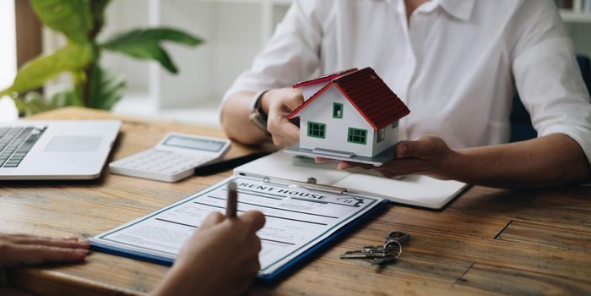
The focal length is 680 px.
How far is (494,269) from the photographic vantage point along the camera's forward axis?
86cm

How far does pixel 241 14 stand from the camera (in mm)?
3164

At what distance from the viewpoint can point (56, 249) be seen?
33.6 inches

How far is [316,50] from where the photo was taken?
1680mm

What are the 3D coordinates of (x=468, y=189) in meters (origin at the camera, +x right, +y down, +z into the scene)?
(0.31, 0.07, 1.23)

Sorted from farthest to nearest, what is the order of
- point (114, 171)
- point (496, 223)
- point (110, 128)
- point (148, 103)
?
point (148, 103) > point (110, 128) > point (114, 171) > point (496, 223)

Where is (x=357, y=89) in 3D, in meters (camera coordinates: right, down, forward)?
(0.10, -0.09, 1.08)

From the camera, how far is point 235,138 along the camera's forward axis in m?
1.52

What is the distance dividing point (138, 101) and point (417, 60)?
1.89 m

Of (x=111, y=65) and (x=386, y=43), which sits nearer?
(x=386, y=43)

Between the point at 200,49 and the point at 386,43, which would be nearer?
the point at 386,43

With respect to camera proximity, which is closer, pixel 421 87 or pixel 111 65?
pixel 421 87

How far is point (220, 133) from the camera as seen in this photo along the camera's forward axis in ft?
5.32

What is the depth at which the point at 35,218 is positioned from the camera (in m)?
1.02

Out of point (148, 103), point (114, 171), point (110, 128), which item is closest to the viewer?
point (114, 171)

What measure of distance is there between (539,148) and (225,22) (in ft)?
7.15

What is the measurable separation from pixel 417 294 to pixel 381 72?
92 centimetres

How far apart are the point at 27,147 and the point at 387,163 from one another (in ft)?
2.32

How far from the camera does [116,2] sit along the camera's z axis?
3.38 m

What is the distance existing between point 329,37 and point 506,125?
0.48 metres

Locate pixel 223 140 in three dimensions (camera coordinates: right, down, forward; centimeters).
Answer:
(-15, -2, 144)

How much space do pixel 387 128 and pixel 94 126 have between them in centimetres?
74

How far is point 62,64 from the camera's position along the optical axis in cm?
243
